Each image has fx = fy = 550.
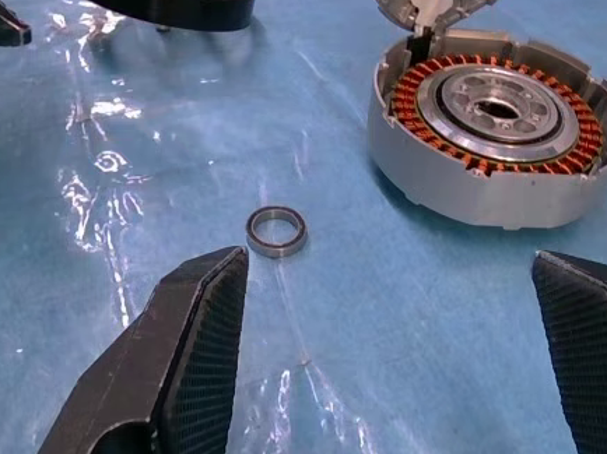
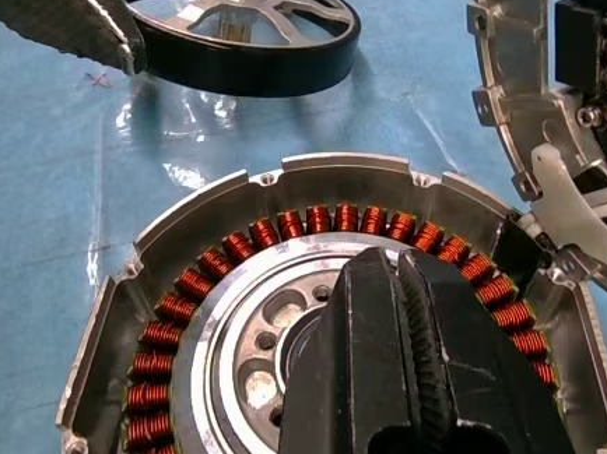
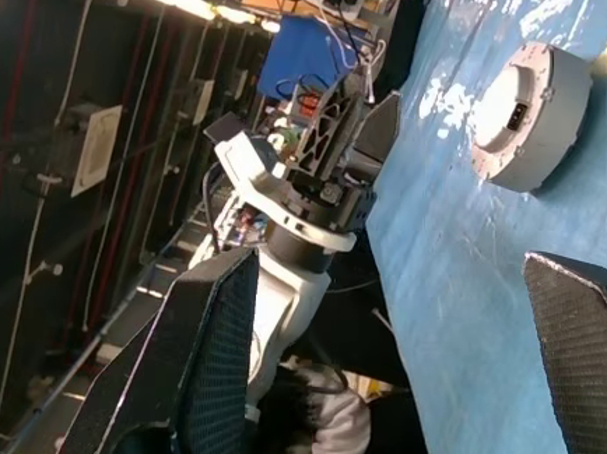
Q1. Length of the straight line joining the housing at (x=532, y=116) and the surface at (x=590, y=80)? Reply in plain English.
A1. ~3.8cm

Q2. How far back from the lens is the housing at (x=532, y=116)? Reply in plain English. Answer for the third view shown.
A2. Roughly 30.7cm from the viewpoint.

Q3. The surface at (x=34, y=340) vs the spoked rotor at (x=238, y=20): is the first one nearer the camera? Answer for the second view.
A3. yes

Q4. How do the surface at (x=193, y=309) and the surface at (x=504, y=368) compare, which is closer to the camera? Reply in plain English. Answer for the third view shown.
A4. Looks like the surface at (x=193, y=309).

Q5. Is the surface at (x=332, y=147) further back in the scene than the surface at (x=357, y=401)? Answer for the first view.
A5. yes

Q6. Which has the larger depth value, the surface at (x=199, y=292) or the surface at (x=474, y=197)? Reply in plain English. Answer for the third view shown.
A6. the surface at (x=474, y=197)

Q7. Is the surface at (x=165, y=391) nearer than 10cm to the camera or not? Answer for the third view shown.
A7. yes

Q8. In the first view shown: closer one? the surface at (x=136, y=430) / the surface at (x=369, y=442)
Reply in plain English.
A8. The surface at (x=136, y=430) is in front.

